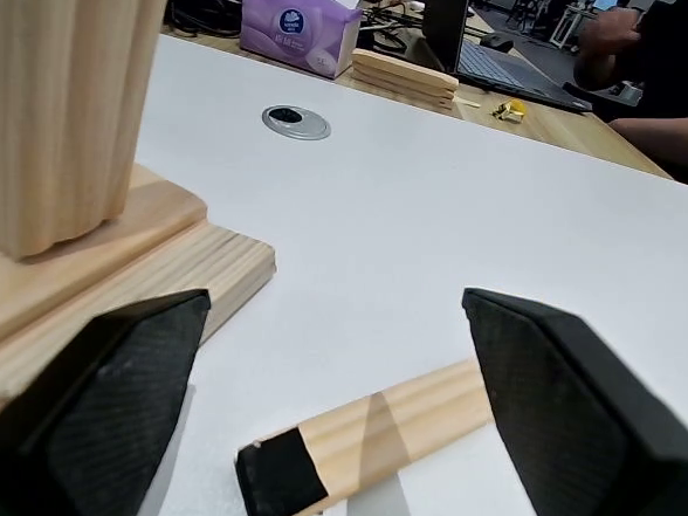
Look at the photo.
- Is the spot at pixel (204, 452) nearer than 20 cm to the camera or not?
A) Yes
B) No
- A
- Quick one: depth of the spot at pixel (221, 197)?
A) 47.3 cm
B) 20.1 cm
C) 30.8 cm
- B
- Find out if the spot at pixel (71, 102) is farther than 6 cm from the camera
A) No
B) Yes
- B
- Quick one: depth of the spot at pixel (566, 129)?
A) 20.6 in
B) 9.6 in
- A
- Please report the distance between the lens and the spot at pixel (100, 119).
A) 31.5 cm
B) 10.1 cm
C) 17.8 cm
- B
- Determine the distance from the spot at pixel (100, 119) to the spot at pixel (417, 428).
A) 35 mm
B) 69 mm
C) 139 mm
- C
